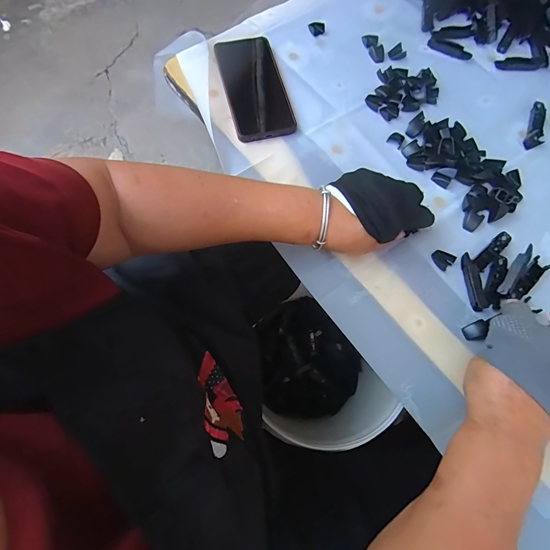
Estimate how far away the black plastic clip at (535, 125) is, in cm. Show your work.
Edges: (540, 101), (528, 150)
Actual size: about 6.7 cm
Apparent size = sqrt((540 - 528)^2 + (150 - 101)^2) = 50 px
Focal length: about 330 px
Depth = focal length * actual size / apparent size = 330 * 6.7 / 50 = 44.2 cm
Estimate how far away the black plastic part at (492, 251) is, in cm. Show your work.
Edges: (508, 233), (477, 267)
Actual size: about 5.2 cm
Apparent size = sqrt((508 - 477)^2 + (267 - 233)^2) = 46 px
Depth = focal length * actual size / apparent size = 330 * 5.2 / 46 = 37.3 cm
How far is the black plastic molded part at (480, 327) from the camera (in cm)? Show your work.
Edges: (462, 333), (500, 314)
Actual size: about 4.5 cm
Apparent size = sqrt((500 - 462)^2 + (333 - 314)^2) = 42 px
Depth = focal length * actual size / apparent size = 330 * 4.5 / 42 = 35.4 cm
